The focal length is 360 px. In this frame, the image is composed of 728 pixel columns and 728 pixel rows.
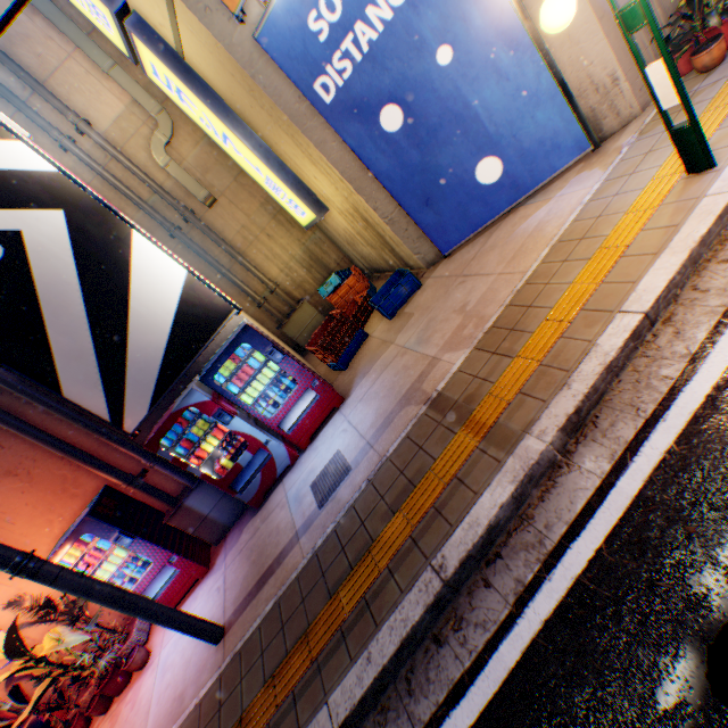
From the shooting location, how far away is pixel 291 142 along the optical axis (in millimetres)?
6586

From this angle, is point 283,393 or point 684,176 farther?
point 283,393

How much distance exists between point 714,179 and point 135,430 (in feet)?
25.9

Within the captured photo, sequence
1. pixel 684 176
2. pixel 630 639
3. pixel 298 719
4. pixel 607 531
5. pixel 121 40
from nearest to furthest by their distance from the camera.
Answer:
1. pixel 630 639
2. pixel 607 531
3. pixel 298 719
4. pixel 684 176
5. pixel 121 40

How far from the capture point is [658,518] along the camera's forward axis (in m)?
2.31

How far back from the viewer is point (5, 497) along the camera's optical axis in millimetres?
5625

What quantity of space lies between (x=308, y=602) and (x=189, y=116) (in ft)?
32.0

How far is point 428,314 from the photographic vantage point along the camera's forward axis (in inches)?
238

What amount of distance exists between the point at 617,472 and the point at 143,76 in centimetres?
1112

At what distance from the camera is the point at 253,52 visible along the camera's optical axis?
17.8 ft

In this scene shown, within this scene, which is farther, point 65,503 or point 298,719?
point 65,503

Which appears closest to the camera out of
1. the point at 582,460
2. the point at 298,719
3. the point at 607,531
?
the point at 607,531

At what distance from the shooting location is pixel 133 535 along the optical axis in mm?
5516

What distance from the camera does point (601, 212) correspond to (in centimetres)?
434

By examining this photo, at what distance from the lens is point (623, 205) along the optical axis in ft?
13.5

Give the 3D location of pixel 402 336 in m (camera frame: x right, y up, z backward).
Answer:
(0.66, 0.48, -6.26)

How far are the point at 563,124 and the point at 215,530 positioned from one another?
840 cm

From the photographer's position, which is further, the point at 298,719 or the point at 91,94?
the point at 91,94

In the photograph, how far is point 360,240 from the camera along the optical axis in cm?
846

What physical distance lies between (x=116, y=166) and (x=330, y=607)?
31.9ft

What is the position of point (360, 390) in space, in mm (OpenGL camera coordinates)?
(-67, -451, -6137)

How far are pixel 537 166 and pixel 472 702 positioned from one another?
20.9 ft

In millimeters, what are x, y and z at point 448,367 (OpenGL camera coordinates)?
(1082, -51, -4648)
